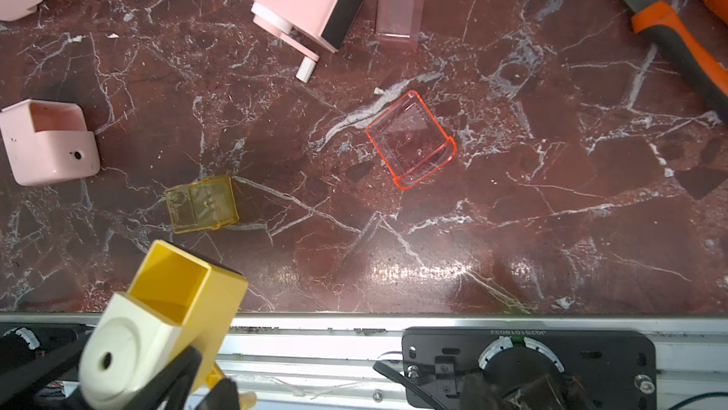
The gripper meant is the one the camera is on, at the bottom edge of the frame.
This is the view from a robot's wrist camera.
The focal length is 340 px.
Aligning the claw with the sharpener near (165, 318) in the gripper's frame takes 103 millimeters to the left and 50 millimeters down.
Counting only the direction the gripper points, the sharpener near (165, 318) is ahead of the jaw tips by 79 millimeters.
